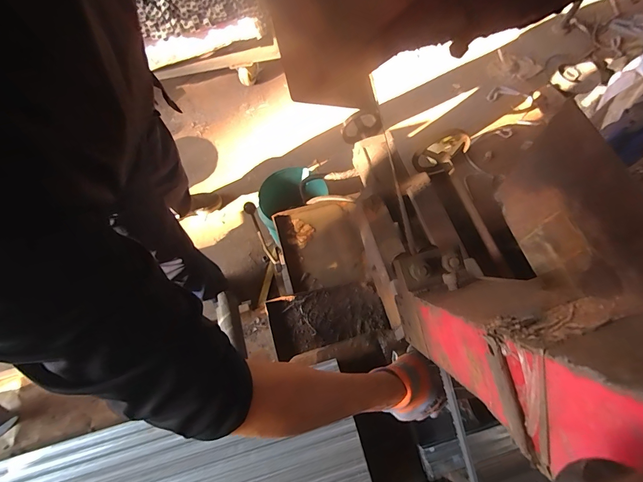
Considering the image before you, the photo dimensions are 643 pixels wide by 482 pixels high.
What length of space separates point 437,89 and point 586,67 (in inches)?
30.26

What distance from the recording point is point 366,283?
3.004 feet

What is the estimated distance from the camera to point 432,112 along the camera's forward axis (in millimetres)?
1841

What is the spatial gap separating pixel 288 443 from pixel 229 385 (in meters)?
0.352

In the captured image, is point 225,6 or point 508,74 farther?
point 508,74

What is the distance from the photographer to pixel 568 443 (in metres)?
0.146

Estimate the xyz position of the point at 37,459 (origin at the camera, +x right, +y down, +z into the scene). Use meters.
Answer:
(-0.488, 0.376, 0.587)

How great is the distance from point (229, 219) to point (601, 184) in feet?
4.389

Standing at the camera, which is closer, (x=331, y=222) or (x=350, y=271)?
(x=350, y=271)

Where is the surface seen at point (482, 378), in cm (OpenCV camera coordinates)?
(9.9, 8.5, 21.1)

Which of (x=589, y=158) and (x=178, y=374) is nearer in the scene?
(x=178, y=374)

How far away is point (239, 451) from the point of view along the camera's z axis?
57.6 cm

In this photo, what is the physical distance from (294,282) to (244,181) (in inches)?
34.68

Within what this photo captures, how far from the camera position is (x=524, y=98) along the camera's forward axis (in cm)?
185.6

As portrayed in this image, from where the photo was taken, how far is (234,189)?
64.53 inches

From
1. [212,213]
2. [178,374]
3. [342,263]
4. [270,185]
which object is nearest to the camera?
[178,374]

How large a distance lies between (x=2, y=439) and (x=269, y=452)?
0.636m

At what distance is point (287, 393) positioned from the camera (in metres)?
0.375

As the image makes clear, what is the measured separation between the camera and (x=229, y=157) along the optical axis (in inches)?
68.86

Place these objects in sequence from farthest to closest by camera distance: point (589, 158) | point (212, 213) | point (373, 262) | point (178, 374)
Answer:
1. point (212, 213)
2. point (373, 262)
3. point (589, 158)
4. point (178, 374)

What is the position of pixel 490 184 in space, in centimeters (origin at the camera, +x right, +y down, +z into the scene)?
(78.2, -26.4, 160.8)

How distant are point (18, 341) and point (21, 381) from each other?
2.812 feet

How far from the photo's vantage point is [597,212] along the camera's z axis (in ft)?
1.864
